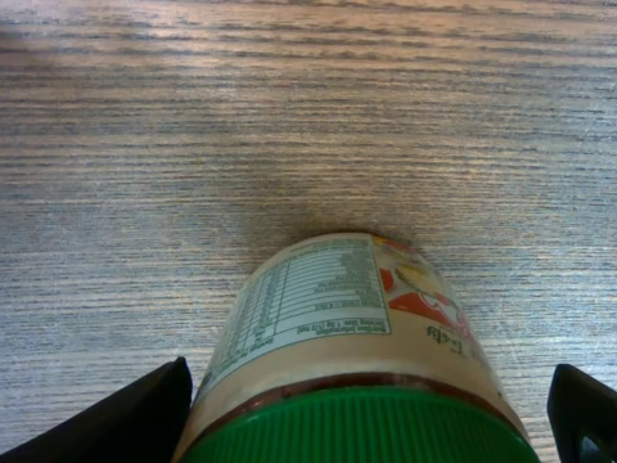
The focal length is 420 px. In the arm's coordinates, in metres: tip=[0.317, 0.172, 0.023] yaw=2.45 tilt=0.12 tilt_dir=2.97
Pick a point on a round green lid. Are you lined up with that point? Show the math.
Round green lid: pixel (383, 423)
Spot straight below the gripper: (357, 304)
Offset right in the image ≈ 0.000 m
Offset up in the image ≈ 0.021 m (measured in the arm's xy plane; from this camera angle, the point appears below the landing spot)
Image right, in the arm's axes = (cos(yaw), sin(yaw)) = (cos(2.45), sin(2.45)) = (-0.770, 0.638)
Image up, in the arm's axes = (-sin(yaw), cos(yaw)) = (-0.638, -0.770)
Move = offset right × image right + offset up × image up = 0.000 × (-0.770, 0.638) + 0.021 × (-0.638, -0.770) = (-0.013, -0.016) m
Goal = tip + move = (0.317, 0.172) + (-0.013, -0.016) = (0.304, 0.156) m
Distance to move = √((-0.013)² + (-0.016)²) = 0.021 m
Lined up (within 0.02 m)? 0.021 ≥ 0.02, so no
